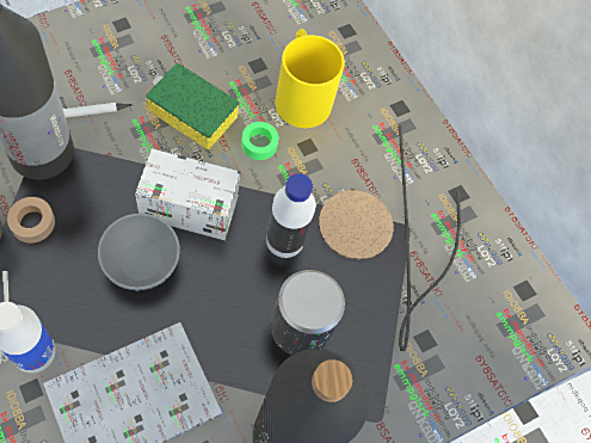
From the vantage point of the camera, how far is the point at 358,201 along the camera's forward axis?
1.003 meters

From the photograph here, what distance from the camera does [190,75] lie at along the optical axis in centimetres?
101.6

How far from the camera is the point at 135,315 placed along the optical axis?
0.906 metres

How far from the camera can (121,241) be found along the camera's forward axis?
3.056ft

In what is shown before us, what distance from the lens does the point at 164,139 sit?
1.013 metres

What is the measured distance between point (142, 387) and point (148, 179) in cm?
25.0

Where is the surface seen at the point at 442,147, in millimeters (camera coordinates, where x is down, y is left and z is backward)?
(-104, -204, -1058)

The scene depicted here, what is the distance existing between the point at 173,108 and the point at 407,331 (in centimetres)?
42.3

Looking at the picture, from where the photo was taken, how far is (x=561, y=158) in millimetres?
1031

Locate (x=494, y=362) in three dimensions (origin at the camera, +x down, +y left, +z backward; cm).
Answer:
(17.2, -24.3, -93.8)

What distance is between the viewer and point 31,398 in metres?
0.851

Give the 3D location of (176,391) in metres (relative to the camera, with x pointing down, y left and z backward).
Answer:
(0.199, 0.140, -0.864)

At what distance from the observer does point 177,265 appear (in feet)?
3.081

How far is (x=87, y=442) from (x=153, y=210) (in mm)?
288

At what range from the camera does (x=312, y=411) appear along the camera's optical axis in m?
0.614
